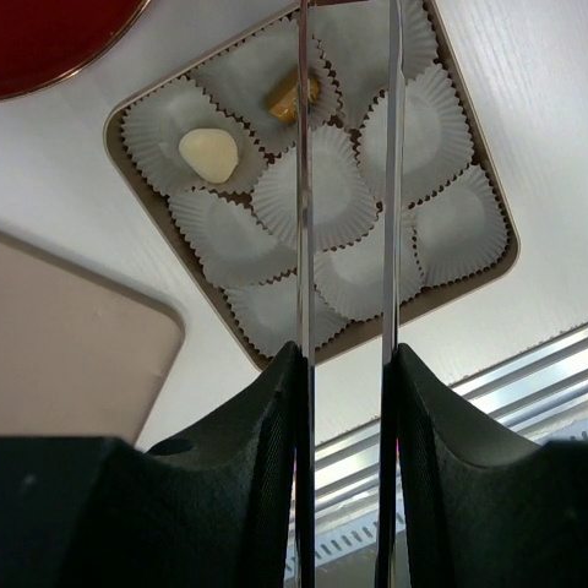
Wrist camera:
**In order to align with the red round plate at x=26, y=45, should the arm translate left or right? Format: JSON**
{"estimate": "left"}

